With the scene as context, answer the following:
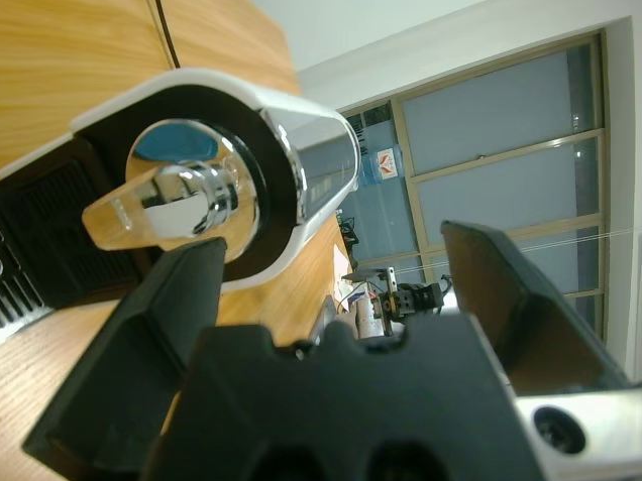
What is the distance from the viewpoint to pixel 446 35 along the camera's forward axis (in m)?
1.860

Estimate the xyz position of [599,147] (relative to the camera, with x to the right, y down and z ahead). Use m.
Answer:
(1.892, -0.633, 2.010)

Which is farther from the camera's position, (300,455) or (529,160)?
(529,160)

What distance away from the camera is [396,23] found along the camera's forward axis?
1916 millimetres

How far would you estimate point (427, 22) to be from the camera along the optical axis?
73.69 inches

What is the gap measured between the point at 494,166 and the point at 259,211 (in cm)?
250.0

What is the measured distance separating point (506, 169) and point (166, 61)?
2.390m

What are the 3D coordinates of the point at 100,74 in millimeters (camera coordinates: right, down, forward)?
(-211, -159, 297)

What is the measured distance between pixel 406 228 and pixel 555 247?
3.704ft

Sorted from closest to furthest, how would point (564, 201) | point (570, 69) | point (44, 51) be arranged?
point (44, 51)
point (570, 69)
point (564, 201)

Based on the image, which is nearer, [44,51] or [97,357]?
[97,357]

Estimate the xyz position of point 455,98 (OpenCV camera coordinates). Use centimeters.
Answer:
(94.2, -99.2, 214.2)

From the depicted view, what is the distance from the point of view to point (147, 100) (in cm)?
13.3

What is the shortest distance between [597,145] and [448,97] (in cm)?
105.4

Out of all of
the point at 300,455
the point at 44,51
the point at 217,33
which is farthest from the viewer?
the point at 217,33

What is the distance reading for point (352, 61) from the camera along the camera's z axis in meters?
2.037

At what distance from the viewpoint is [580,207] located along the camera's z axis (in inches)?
84.38

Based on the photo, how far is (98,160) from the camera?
0.147 m

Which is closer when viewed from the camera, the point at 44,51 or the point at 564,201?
the point at 44,51

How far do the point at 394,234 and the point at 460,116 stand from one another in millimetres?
979

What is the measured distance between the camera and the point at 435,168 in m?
2.307

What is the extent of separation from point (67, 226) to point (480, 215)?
2571mm

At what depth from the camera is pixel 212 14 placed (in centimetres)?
52.1
